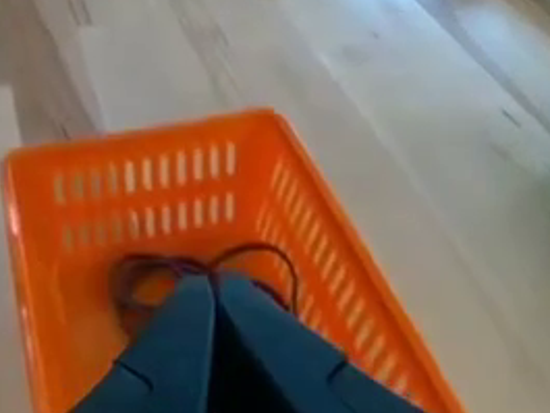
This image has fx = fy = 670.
[INFO] the spot at (191, 208) depth value (cm): 28.4
[INFO] more remote of the spot at (289, 331) and the spot at (94, 407): spot at (289, 331)
[INFO] measured depth of the spot at (546, 42) (cm): 44.2
[INFO] more distant of the spot at (48, 81) / the spot at (69, 380): spot at (48, 81)
